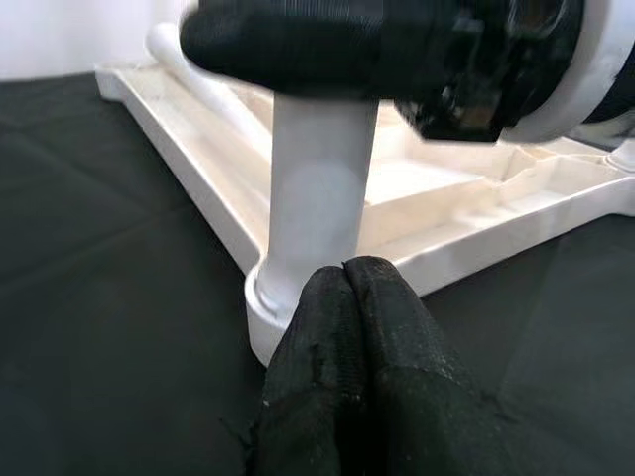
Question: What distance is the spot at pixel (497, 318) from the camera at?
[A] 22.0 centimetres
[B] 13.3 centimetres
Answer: A

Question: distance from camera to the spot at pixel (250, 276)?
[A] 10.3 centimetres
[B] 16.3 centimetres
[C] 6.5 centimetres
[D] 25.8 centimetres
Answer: B

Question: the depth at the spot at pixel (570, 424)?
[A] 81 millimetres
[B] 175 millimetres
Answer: B

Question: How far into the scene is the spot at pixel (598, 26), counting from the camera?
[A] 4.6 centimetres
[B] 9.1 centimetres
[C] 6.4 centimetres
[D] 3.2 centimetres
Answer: B

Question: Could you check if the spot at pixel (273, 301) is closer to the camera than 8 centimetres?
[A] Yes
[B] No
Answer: B

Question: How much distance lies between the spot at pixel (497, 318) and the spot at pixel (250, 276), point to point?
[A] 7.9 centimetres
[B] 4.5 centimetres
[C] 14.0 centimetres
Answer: C

